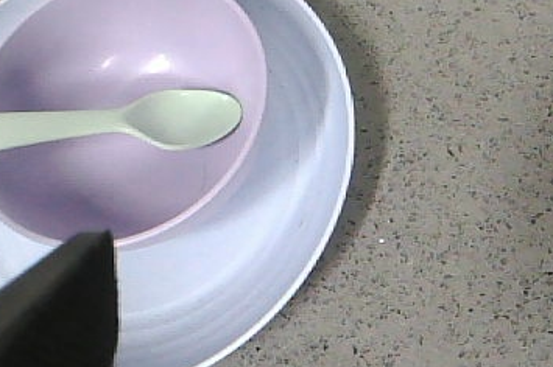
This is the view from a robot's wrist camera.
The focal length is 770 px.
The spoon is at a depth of 14.7 in.
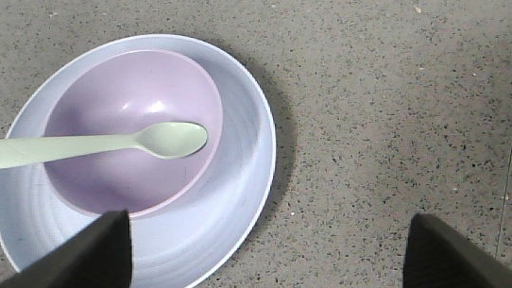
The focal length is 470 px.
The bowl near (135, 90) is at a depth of 15.9 in.
